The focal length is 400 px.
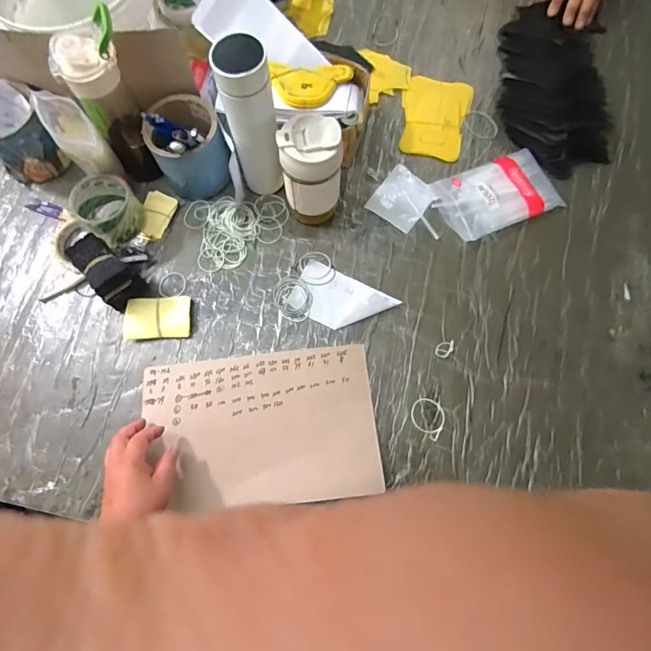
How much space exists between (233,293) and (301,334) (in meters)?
0.122

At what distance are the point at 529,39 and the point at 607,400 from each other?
2.004 ft

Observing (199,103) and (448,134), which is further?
(448,134)

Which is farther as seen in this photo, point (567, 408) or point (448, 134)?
point (448, 134)

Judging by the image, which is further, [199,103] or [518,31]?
[518,31]

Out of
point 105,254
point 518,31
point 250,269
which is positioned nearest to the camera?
point 105,254

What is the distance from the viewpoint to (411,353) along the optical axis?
58.1 cm

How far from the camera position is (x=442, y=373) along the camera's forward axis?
0.573 metres

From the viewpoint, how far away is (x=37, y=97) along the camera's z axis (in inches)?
20.05

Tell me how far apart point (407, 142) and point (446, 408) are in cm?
43.4

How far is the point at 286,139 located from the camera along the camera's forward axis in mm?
496

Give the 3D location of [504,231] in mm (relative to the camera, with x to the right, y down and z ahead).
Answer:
(276, -146, 631)

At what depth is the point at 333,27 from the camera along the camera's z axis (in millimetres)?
736

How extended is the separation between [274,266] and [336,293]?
10.6 centimetres

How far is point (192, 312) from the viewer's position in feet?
1.948

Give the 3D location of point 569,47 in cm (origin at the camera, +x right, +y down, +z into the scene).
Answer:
(40.5, -46.3, 68.2)

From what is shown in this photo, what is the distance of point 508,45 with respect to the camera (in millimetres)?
708

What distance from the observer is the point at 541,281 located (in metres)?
0.609

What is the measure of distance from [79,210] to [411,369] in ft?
1.758

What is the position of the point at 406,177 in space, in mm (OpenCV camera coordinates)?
(131, -240, 657)

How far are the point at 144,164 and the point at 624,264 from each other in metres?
0.755

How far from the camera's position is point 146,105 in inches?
22.03

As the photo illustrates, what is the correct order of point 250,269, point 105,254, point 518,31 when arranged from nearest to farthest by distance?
point 105,254 < point 250,269 < point 518,31
